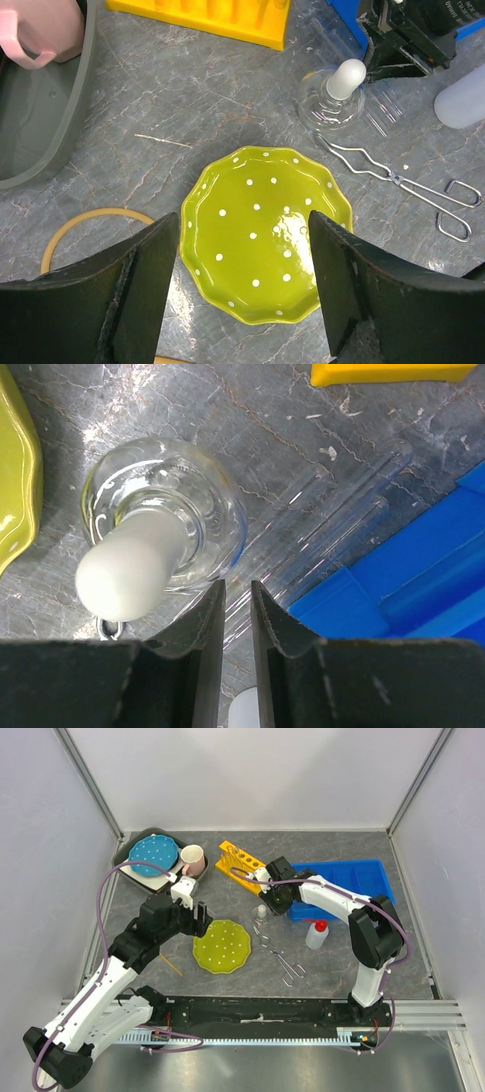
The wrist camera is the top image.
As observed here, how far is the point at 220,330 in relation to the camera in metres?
0.321

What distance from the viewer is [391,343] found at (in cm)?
6.8

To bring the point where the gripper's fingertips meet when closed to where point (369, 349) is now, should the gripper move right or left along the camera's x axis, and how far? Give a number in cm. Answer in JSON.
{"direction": "right", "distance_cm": 3.4}

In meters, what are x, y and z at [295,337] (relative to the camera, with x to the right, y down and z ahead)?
(0.054, 0.172, 0.328)

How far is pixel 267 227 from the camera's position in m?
0.339

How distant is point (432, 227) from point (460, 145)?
0.123m

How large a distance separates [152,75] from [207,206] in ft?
0.592

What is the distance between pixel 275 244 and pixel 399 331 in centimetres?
27.6

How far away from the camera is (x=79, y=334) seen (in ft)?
0.205

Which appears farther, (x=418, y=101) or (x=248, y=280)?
(x=418, y=101)

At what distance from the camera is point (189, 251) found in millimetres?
317

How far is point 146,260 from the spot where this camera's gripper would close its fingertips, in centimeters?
5.9

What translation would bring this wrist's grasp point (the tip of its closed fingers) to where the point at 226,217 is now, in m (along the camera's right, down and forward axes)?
(-0.021, 0.020, 0.187)

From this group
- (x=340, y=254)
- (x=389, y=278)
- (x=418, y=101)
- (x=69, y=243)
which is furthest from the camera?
(x=418, y=101)

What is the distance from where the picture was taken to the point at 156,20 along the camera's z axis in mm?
384

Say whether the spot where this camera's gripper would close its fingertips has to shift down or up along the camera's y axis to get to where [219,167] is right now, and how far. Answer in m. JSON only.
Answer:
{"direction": "up", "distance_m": 0.036}

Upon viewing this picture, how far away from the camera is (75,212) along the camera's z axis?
1.076 ft

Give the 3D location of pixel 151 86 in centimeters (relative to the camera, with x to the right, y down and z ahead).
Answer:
(-11.9, -11.9, 36.6)

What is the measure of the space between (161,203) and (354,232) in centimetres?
23.1

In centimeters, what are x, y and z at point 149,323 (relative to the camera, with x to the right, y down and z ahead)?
(-3.5, 5.0, 10.5)

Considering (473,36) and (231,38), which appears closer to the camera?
(231,38)

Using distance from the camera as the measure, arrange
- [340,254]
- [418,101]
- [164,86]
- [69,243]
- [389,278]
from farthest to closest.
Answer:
1. [418,101]
2. [164,86]
3. [69,243]
4. [340,254]
5. [389,278]

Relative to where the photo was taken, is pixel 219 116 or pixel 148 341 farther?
pixel 219 116

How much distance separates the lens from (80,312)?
2.43 inches

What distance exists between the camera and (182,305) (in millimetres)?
322

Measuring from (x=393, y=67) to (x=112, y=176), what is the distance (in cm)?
32.3

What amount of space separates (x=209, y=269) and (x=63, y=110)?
0.251 metres
